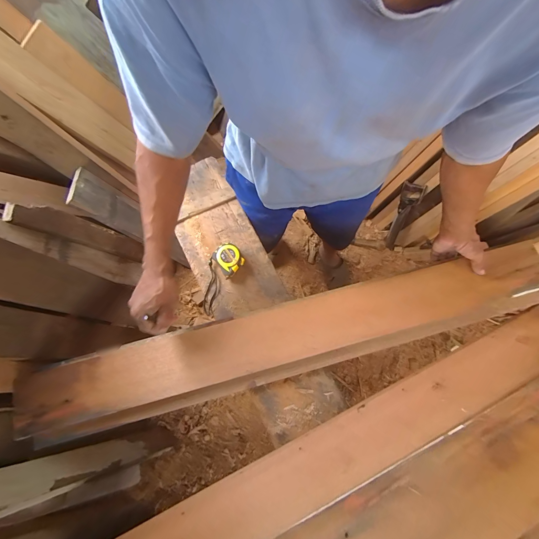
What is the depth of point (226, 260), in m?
0.641
